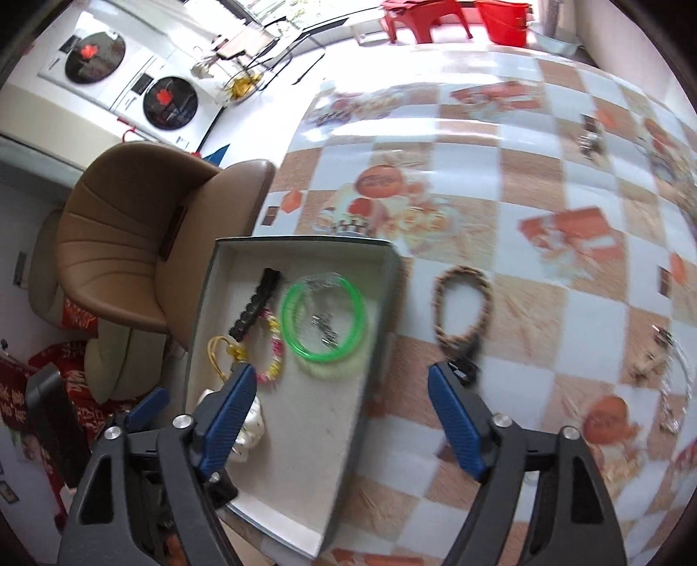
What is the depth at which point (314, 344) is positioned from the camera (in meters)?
0.237

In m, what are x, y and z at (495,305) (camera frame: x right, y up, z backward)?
(0.116, -0.006, -0.179)

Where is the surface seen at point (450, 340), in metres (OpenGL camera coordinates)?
(0.081, -0.032, -0.187)

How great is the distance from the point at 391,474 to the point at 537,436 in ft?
0.528

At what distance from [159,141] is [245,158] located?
84.2 cm

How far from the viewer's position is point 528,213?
0.176m

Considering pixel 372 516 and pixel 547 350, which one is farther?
pixel 372 516

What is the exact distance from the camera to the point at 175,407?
3.881ft

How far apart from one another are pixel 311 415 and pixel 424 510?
0.441 feet

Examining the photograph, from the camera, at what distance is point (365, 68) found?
0.946 feet

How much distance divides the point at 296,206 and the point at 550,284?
26.4 cm

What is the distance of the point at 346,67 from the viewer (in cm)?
30.7

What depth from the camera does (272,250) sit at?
26.9 cm

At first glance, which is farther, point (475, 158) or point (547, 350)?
point (475, 158)

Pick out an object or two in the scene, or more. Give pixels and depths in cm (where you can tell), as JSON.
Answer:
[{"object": "brown-and-tan twisted cord bracelet", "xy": [463, 311]}, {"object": "worktop", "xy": [523, 183], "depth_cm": 18.0}]

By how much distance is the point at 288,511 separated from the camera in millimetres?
214

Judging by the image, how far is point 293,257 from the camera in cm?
26.2

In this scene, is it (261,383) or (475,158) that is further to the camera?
(261,383)
